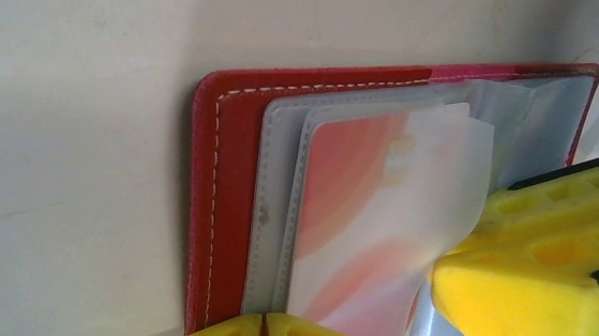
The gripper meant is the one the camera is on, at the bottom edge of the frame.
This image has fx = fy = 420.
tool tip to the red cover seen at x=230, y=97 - 5.4 centimeters
